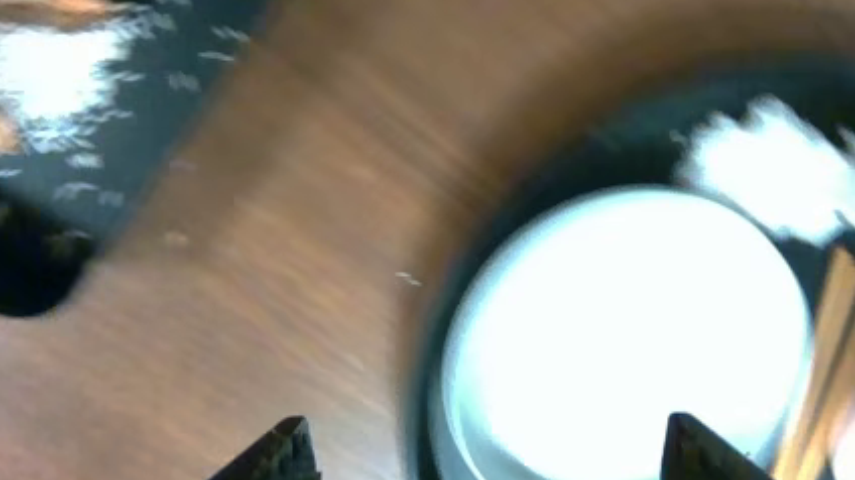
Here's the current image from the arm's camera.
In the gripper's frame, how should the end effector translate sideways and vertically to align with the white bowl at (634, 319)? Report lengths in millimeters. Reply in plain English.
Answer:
The sideways and vertical offset from the gripper's axis to the white bowl at (634, 319) is 72 mm to the right and 123 mm down.
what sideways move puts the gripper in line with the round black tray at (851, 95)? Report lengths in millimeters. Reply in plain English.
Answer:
The sideways correction needed to align the end effector with the round black tray at (851, 95) is 176 mm to the right.
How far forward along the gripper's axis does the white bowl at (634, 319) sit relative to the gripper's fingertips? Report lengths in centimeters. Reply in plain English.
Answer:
To be level with the white bowl at (634, 319), the gripper must still advance 20.9 cm.
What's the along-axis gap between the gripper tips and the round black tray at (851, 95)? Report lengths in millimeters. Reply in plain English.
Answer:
To be level with the round black tray at (851, 95), the gripper must still advance 245 mm.
